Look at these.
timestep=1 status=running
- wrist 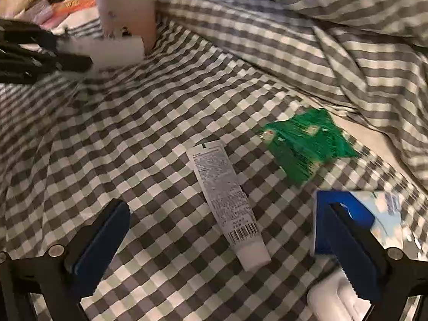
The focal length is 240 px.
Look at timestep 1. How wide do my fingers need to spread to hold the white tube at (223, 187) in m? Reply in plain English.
Something like 0.028 meters.
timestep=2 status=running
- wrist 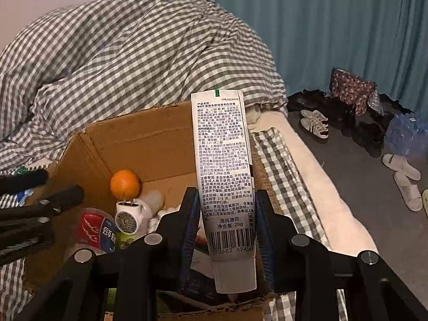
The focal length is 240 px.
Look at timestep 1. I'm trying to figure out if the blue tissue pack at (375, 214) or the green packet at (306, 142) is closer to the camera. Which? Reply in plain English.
the blue tissue pack
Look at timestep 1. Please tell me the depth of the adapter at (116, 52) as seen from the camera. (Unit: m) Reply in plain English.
I'd say 0.218 meters.
